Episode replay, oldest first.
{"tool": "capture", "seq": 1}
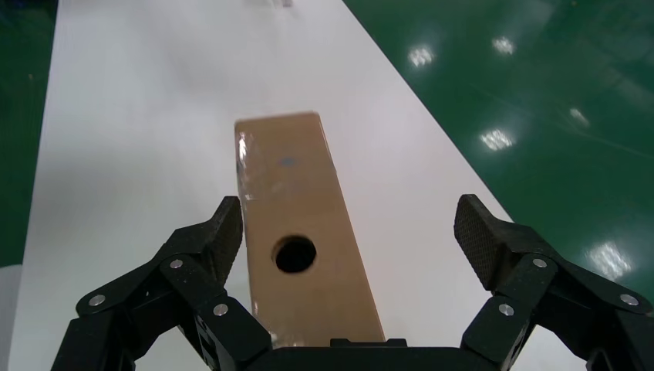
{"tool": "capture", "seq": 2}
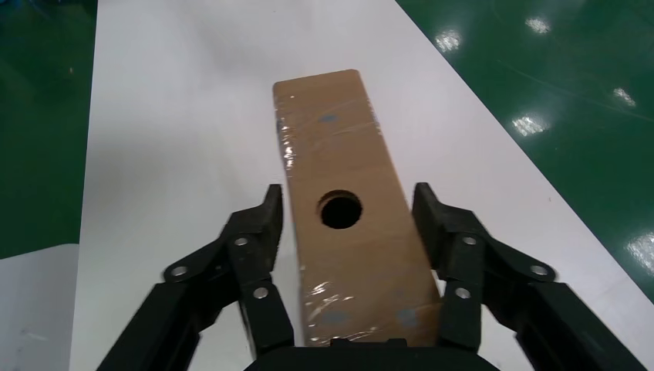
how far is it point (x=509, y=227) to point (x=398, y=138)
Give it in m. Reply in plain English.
The 3D distance between point (x=509, y=227) and point (x=398, y=138) comes to 0.19 metres.
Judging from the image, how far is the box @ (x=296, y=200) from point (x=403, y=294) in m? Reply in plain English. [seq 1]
distance from the box @ (x=296, y=200) to point (x=403, y=294) is roughly 0.27 metres
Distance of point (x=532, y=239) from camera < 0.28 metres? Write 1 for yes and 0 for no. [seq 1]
1
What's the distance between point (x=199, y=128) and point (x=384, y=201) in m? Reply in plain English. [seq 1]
Point (x=199, y=128) and point (x=384, y=201) are 0.30 metres apart.
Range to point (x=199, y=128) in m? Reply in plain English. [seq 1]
The depth of point (x=199, y=128) is 0.51 metres.
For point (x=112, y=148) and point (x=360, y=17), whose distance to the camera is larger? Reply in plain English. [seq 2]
Out of point (x=112, y=148) and point (x=360, y=17), the one further from the camera is point (x=360, y=17).
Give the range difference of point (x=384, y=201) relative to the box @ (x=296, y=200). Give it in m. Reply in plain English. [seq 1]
Point (x=384, y=201) is farther from the camera than the box @ (x=296, y=200) by 0.29 metres.
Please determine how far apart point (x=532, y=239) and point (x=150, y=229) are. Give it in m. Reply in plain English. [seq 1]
The Euclidean distance from point (x=532, y=239) to point (x=150, y=229) measures 0.41 metres.
